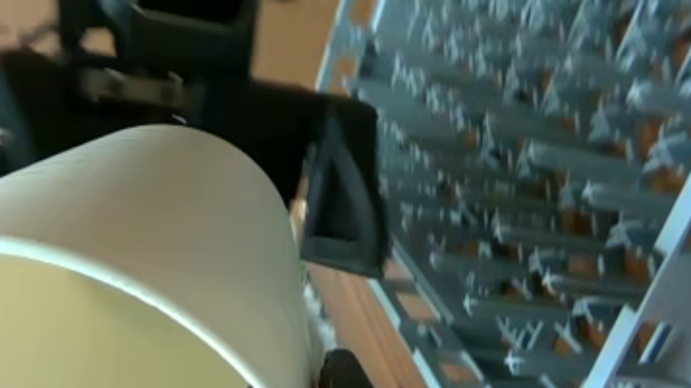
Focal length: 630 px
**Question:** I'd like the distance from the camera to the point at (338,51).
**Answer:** It's 682 mm away.

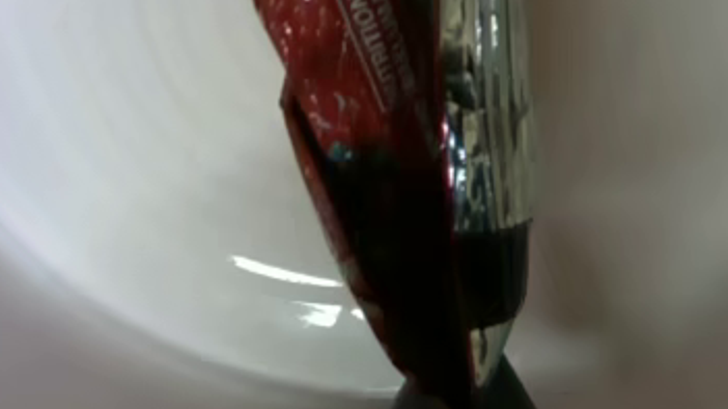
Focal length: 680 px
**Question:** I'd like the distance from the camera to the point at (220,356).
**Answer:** It's 144 mm away.

